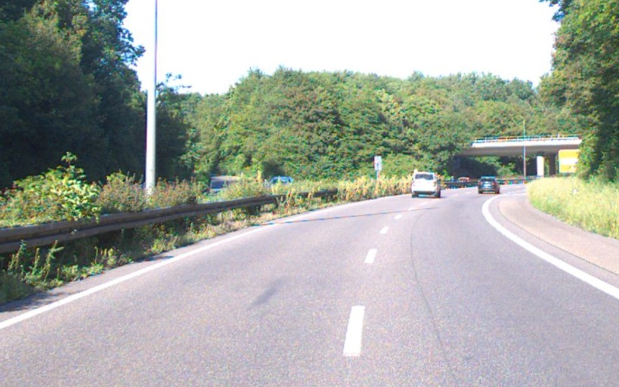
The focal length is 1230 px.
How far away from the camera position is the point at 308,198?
5491 cm

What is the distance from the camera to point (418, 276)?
64.2 feet

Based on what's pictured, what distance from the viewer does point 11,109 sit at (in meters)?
62.8

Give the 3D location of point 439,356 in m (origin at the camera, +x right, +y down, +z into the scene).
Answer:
(1.15, 1.37, 10.81)

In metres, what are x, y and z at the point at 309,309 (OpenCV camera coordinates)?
(0.00, 1.30, 14.48)

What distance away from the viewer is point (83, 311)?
14.1 meters

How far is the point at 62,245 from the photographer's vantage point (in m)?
19.5

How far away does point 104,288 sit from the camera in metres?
16.9

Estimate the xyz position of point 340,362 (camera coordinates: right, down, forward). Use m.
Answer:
(0.27, 1.34, 10.32)

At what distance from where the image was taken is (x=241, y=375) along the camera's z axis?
376 inches

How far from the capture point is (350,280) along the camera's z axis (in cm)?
1877

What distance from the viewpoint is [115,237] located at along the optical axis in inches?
939
